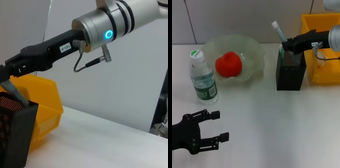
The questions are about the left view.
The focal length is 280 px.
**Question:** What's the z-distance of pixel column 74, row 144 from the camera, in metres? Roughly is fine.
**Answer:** It's roughly 0.60m from the lens.

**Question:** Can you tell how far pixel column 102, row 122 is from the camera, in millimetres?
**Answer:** It's 817mm away.

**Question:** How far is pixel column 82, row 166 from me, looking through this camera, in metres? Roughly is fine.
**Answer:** About 0.51m from the camera.

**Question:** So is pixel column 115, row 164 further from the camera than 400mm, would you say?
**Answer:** yes

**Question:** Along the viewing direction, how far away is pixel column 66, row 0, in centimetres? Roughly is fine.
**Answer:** That's 89cm.

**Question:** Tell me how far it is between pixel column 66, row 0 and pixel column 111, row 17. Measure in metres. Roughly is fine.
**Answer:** That's roughly 0.51m.

